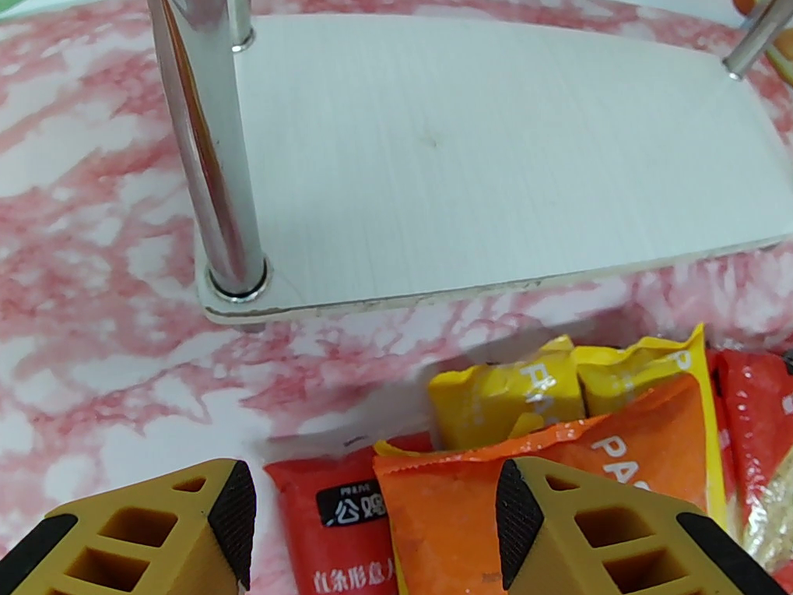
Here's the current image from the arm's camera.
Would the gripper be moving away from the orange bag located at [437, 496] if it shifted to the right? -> no
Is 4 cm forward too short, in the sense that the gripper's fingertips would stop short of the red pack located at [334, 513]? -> yes
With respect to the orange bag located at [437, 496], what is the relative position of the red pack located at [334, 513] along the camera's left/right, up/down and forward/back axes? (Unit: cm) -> left: 4.5 cm / down: 2.4 cm / forward: 2.6 cm
